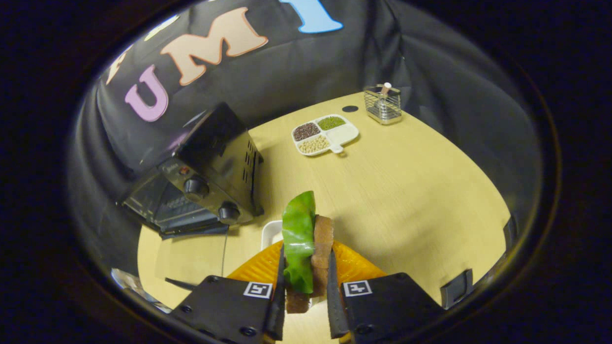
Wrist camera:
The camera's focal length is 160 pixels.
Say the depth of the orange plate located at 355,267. About 3.3 in
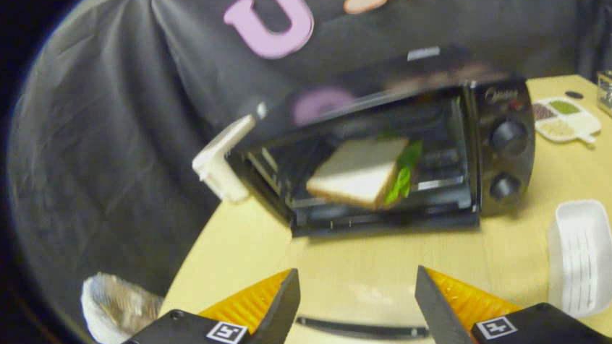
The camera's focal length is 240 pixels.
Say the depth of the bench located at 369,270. About 10.5 in
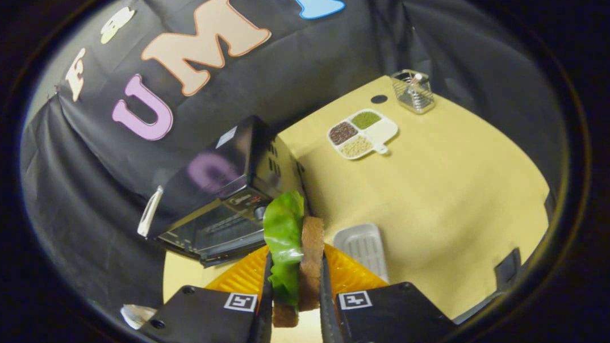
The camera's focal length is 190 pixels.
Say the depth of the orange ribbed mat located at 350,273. About 3.5 in
